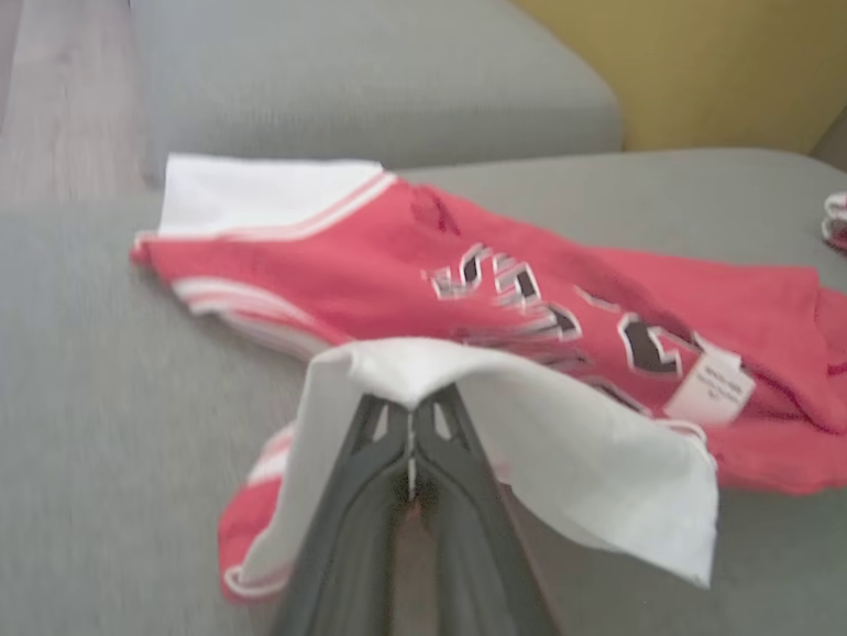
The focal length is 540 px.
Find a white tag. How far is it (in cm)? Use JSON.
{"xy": [708, 401], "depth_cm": 24.2}
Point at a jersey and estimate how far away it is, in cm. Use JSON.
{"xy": [332, 254], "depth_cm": 25.7}
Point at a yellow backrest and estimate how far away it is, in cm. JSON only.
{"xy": [733, 7], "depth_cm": 60.8}
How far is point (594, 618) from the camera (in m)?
0.198
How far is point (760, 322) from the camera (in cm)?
30.2
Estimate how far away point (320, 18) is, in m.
0.622
